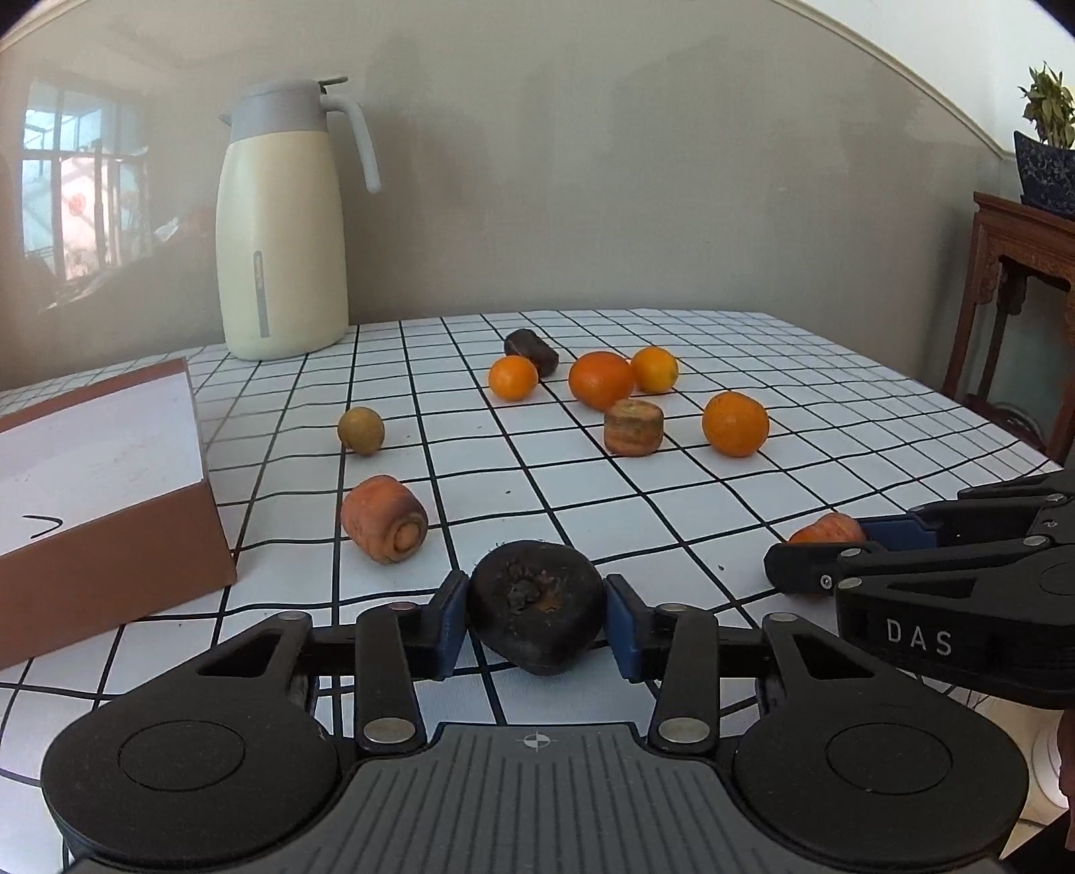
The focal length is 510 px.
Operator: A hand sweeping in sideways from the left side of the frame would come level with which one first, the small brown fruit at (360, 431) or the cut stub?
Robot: The small brown fruit
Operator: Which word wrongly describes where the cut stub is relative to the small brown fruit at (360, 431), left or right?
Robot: Left
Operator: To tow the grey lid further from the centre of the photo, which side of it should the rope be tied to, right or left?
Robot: Left
